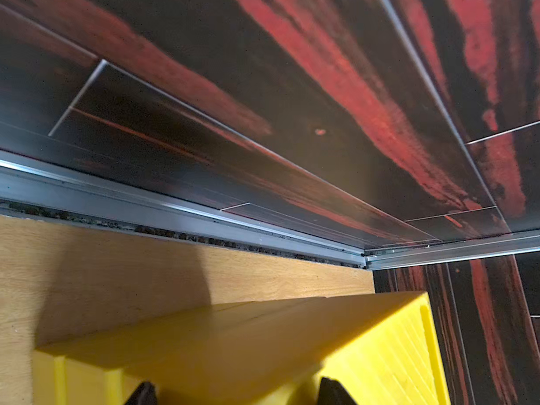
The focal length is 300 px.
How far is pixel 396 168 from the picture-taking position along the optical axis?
27.9 centimetres

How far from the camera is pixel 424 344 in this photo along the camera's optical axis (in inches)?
6.92

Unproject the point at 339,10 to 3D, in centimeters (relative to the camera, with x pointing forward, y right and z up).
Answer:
(12.4, 2.5, 6.8)

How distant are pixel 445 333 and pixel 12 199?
778 mm

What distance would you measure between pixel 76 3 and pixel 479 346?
788mm

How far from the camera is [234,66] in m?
0.146

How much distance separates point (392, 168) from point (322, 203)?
0.115 m

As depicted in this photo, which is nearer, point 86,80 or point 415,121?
point 86,80

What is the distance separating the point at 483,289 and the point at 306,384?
2.331 ft

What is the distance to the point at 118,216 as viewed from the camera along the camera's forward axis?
0.278 m

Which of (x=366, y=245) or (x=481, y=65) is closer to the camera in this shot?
(x=481, y=65)

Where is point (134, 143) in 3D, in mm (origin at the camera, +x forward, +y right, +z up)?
(213, -101, 41)

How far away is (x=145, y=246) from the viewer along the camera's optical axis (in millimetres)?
286

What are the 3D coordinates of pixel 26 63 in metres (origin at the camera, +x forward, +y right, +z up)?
(0.132, -0.116, 0.062)

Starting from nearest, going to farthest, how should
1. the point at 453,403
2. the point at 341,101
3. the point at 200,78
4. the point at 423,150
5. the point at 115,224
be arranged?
the point at 200,78
the point at 341,101
the point at 423,150
the point at 115,224
the point at 453,403

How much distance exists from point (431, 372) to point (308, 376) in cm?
13.1

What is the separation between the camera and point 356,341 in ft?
0.362

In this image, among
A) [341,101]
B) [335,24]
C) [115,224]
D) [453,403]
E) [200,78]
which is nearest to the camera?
[335,24]

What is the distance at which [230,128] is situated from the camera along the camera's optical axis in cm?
19.9

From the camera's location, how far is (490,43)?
14.9cm

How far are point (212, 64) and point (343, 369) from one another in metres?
0.133

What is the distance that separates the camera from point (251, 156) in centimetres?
24.2

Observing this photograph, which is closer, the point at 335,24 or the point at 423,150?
the point at 335,24
